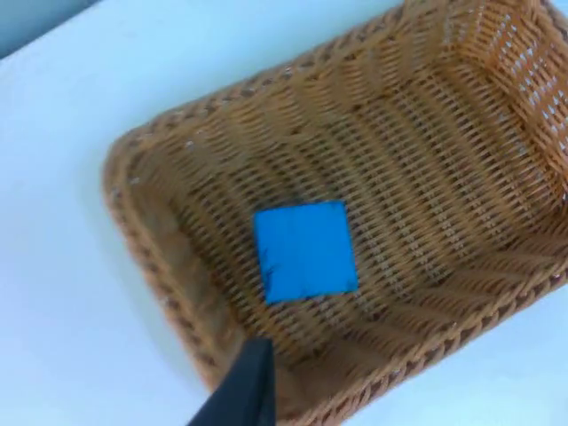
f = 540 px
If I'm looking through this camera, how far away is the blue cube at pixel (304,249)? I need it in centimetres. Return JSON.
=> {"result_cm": 28.8}
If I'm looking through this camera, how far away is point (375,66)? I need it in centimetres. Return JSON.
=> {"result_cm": 34.3}
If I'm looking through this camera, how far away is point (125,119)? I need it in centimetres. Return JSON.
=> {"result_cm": 35.8}
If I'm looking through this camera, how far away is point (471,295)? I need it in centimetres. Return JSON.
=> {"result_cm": 31.7}
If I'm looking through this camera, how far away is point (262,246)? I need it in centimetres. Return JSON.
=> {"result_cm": 28.8}
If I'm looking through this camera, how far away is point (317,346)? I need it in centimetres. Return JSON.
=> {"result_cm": 33.6}
